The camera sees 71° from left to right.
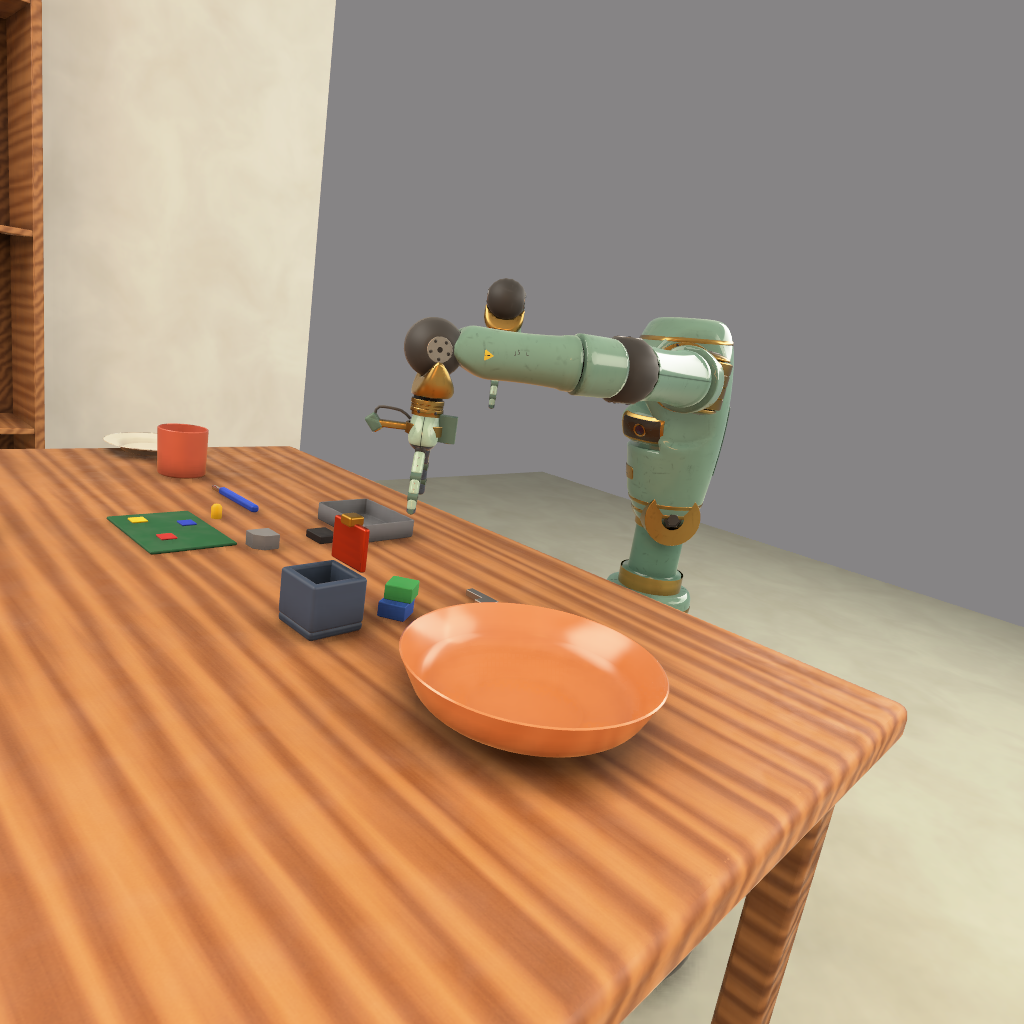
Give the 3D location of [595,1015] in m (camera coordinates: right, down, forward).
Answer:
(0.048, 0.287, 0.411)

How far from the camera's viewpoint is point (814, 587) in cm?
421.2

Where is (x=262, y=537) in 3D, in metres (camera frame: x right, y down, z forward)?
(-0.357, 0.037, 1.033)

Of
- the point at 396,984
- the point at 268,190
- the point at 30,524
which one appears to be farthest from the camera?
the point at 268,190

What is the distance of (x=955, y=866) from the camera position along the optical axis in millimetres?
1897

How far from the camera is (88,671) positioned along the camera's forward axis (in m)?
0.661

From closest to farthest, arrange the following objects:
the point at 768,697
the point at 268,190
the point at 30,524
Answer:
the point at 768,697 → the point at 30,524 → the point at 268,190

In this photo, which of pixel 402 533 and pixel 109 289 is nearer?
pixel 402 533

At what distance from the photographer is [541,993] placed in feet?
1.343

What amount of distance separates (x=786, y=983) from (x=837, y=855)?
1.675 feet

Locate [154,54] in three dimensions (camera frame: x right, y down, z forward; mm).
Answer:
(-1468, -1879, 2962)

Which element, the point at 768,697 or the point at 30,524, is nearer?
the point at 768,697

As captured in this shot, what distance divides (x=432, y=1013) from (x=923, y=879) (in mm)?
1920

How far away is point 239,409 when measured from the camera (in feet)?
11.952

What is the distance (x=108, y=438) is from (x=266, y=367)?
2316 mm

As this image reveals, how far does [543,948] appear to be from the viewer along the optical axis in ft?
1.442

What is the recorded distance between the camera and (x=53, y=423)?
3070 mm

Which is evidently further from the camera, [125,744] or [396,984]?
[125,744]

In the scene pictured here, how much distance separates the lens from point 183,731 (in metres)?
0.595

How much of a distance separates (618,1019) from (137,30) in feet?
12.077

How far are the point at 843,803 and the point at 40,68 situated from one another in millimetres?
3232

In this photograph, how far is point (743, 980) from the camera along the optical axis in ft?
3.073

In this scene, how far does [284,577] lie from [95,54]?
3.071 metres
